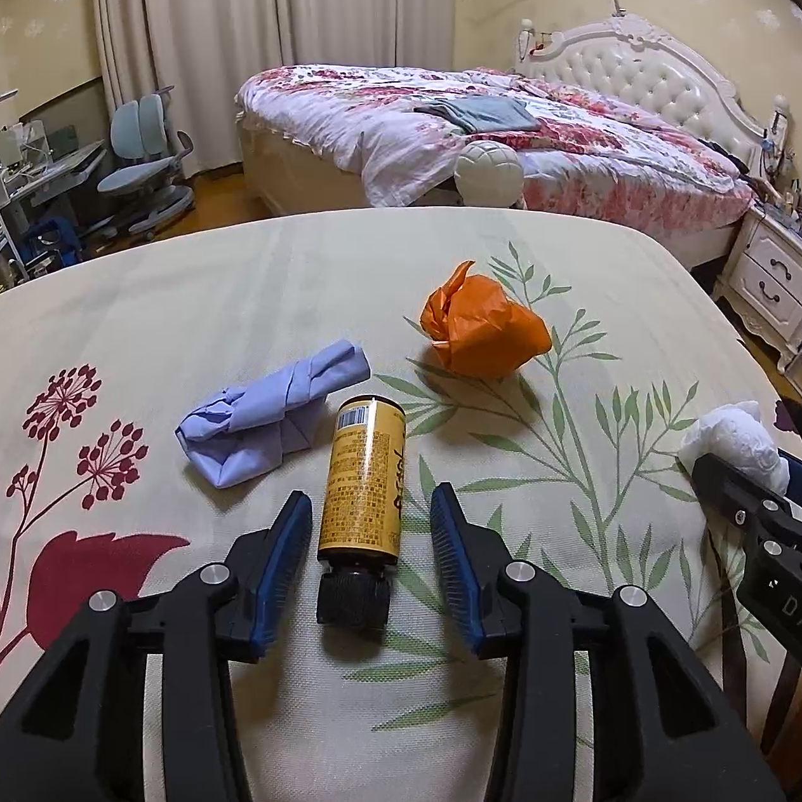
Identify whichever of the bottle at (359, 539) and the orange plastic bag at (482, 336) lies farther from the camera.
orange plastic bag
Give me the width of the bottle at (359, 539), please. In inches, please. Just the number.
0.9
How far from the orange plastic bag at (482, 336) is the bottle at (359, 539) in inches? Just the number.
2.9
